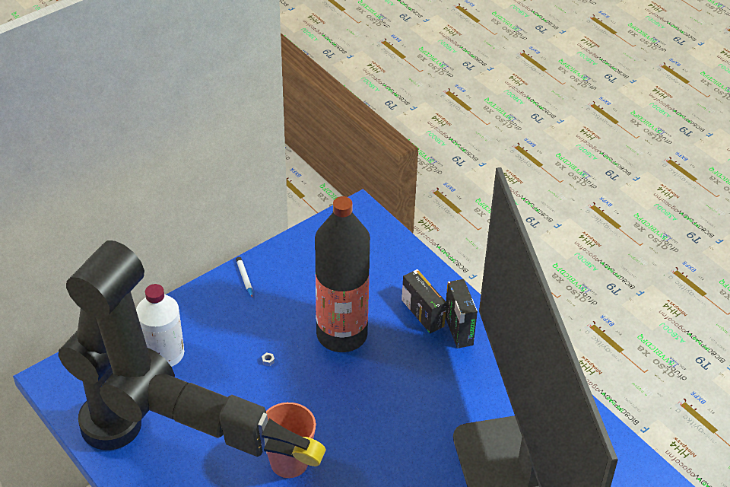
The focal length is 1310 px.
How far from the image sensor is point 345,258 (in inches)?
80.93

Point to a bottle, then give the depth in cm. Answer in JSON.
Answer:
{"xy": [342, 279], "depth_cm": 209.1}

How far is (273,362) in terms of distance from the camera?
2.202m

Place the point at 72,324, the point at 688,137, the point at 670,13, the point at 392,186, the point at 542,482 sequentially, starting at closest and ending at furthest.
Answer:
the point at 542,482 → the point at 72,324 → the point at 392,186 → the point at 688,137 → the point at 670,13

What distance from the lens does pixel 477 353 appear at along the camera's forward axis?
2227mm

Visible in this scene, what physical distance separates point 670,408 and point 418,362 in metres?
1.170

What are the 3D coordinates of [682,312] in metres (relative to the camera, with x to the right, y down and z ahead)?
(0.816, 0.177, 3.378)

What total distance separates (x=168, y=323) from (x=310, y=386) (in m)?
0.257

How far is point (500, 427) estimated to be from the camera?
2109mm

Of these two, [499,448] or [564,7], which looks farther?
[564,7]

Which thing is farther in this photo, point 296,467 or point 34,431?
point 34,431

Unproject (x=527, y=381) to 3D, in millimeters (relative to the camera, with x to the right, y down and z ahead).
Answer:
(236, 201, 1912)

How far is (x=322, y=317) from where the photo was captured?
217.9cm

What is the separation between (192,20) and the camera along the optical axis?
92.32 inches

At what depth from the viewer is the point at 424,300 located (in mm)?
2221

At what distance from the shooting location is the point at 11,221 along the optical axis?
2.353 metres

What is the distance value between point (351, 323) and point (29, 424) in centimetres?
90.7

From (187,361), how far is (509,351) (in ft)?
1.832
